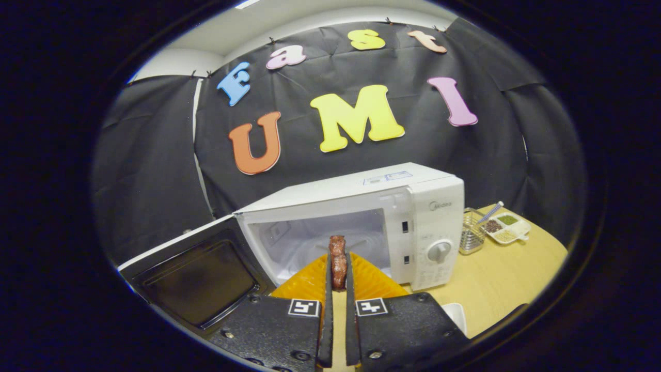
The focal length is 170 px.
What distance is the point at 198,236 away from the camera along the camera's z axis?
0.198 m

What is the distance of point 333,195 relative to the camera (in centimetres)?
27.4

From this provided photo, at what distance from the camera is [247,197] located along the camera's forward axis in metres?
0.753

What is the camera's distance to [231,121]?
0.719 m

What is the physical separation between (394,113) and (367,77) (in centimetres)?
24.8

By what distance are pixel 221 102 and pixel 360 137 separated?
892 millimetres

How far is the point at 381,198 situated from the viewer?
23.6 centimetres

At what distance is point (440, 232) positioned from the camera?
20.4cm

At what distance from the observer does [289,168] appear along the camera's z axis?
0.696 metres

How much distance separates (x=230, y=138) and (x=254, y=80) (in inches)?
16.45

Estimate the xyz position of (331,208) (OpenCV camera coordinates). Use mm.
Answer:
(-2, 34, 253)

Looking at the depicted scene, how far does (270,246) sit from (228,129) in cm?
78.4

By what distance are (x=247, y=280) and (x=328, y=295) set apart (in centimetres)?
29.7

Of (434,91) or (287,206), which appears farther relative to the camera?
(434,91)

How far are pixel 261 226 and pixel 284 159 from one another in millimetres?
434

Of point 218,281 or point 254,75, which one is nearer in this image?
point 218,281

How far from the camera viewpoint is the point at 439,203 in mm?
196

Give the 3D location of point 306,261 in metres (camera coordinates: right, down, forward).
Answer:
(-0.070, 0.212, 0.388)

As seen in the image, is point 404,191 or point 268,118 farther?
point 268,118

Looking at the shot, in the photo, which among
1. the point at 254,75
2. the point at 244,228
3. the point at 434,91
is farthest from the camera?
the point at 254,75

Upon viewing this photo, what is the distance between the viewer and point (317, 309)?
0.060 metres

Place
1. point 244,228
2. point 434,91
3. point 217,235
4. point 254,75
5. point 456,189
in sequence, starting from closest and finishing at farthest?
point 456,189 < point 217,235 < point 244,228 < point 434,91 < point 254,75

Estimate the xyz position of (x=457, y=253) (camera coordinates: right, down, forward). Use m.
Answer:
(0.215, 0.125, 0.205)
